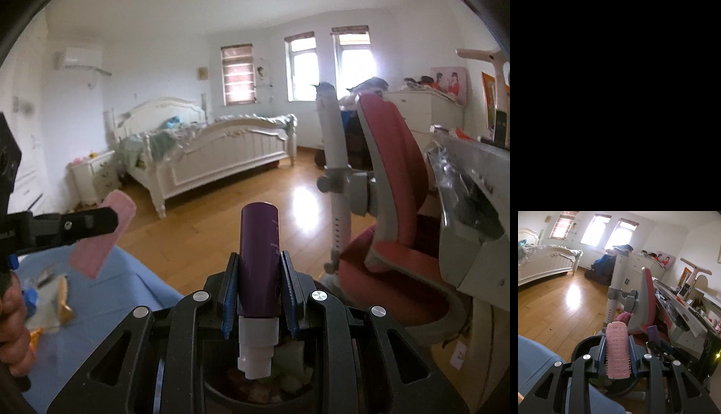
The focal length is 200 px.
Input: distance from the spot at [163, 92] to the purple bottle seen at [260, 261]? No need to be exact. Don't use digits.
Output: Three hundred eighty-five centimetres.
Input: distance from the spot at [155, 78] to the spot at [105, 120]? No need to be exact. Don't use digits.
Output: One hundred seventeen centimetres.
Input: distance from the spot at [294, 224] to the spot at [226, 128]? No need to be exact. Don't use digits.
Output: One hundred nine centimetres.
